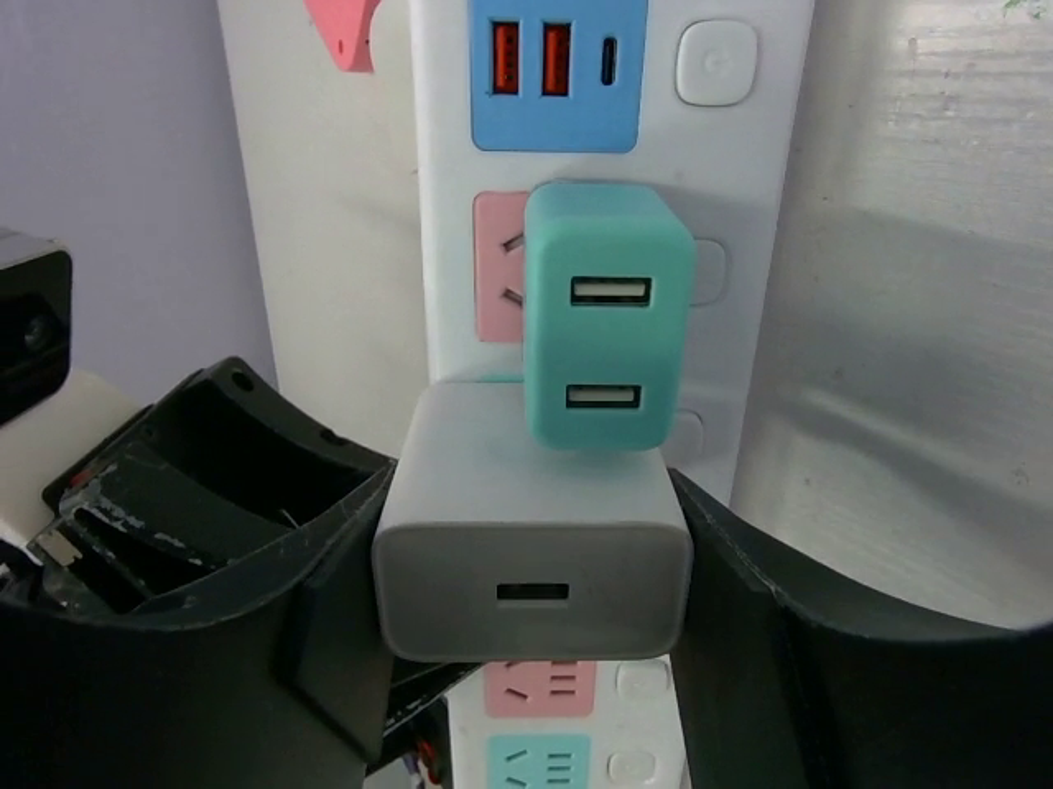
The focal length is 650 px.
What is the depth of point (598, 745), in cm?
20.4
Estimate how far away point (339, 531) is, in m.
0.101
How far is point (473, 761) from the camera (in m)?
0.200
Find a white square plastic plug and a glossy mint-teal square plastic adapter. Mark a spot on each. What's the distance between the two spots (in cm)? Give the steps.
White square plastic plug: pixel (530, 544), depth ≈ 10.0 cm
Glossy mint-teal square plastic adapter: pixel (601, 337), depth ≈ 10.0 cm
Offset across the image ≈ 3.4 cm
Depth offset = 10.0 - 10.0 = 0.0 cm
Straight-line distance = sqrt(offset across the image^2 + depth offset^2) = sqrt(3.4^2 + 0.0^2) = 3.4 cm
